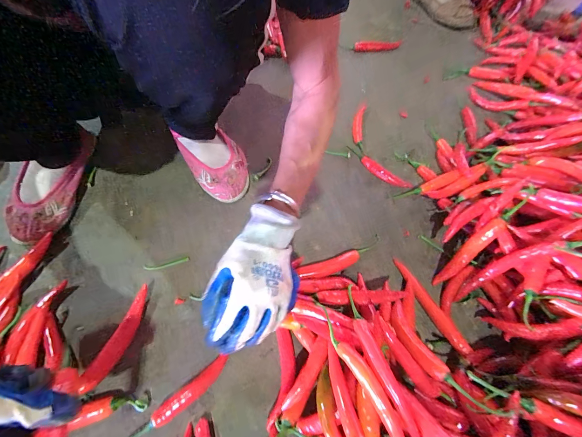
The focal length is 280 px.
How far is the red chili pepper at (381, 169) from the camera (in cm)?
52.9
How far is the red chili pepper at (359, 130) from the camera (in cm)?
57.6
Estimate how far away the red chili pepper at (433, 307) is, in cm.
40.4
